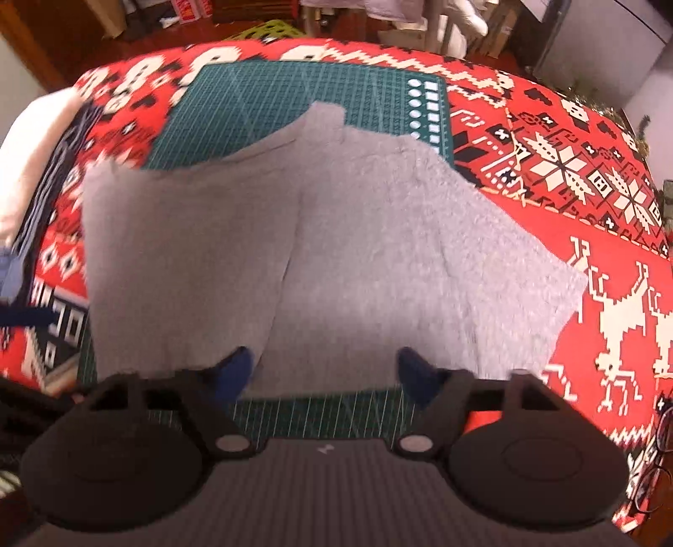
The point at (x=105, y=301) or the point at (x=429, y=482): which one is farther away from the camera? point at (x=105, y=301)
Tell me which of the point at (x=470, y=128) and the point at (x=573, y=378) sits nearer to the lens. point at (x=573, y=378)
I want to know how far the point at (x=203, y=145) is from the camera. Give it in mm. 272
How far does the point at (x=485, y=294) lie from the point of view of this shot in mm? 207
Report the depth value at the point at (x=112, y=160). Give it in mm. 267
